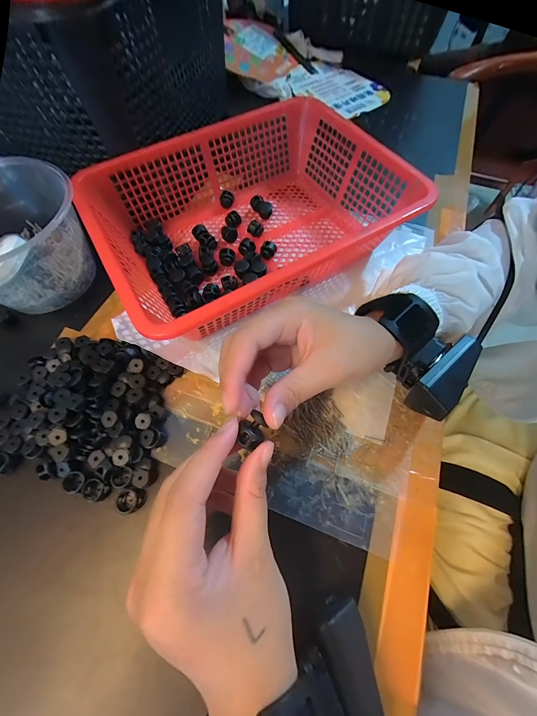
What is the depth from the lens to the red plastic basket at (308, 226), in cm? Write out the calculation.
Edge pixels: (132, 325), (433, 182)
True size across the line of sight ≈ 35.3 cm
Apparent size = √((433 − 132)² + (325 − 182)²) = 333 px
Focal length ≈ 280 px
Distance = focal length × true size / apparent size = 280 × 35.3 / 333 = 29.7 cm
